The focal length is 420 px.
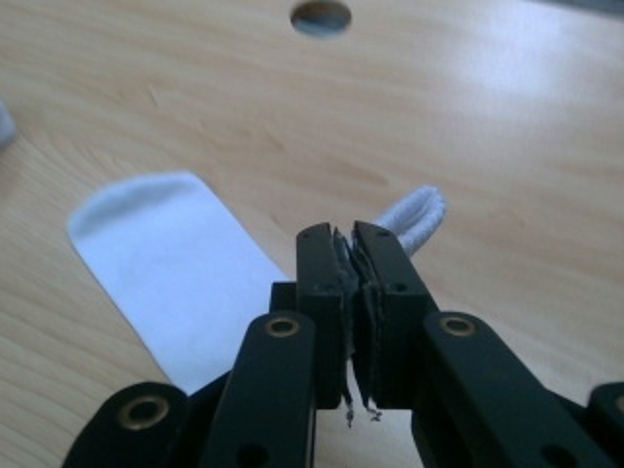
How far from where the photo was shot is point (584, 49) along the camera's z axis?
12.66 inches

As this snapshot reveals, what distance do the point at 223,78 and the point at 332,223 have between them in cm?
14.2

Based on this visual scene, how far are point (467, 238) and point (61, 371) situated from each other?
0.774 feet

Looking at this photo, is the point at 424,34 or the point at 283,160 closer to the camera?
the point at 283,160

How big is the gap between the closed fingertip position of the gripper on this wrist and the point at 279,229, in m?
0.145

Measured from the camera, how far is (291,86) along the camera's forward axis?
0.997ft

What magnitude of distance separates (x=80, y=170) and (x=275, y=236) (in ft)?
0.453

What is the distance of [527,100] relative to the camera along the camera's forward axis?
0.300 metres

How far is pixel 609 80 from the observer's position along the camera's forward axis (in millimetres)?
308

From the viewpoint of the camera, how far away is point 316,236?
117mm

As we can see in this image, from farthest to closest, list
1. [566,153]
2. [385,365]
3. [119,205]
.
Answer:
[566,153]
[119,205]
[385,365]

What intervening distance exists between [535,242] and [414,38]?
18.2cm

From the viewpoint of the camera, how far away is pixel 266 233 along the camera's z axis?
0.829 ft

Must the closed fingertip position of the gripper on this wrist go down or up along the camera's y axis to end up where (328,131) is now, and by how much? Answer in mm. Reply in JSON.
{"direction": "up", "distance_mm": 78}

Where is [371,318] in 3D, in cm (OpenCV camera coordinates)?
(1.2, 1.7, 8.3)

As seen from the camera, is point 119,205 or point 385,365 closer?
point 385,365

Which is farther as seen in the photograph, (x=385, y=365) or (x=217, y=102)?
(x=217, y=102)

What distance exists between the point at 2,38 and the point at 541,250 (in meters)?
0.421

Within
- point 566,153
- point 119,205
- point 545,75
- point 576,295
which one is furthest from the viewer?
point 545,75

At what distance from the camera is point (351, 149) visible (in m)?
0.280

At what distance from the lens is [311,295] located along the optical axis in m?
0.082

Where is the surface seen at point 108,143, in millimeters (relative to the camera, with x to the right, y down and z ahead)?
(-137, -61, 282)

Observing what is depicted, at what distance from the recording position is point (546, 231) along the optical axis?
10.00 inches

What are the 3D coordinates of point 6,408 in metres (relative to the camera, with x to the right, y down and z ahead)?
(-0.155, 0.089, 0.210)

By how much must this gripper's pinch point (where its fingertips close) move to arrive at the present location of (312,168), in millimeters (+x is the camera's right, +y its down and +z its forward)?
(-6, -51, 160)

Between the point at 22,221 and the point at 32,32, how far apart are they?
0.578 ft

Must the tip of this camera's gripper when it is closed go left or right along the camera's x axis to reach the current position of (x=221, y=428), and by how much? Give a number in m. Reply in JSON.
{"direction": "left", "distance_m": 0.018}
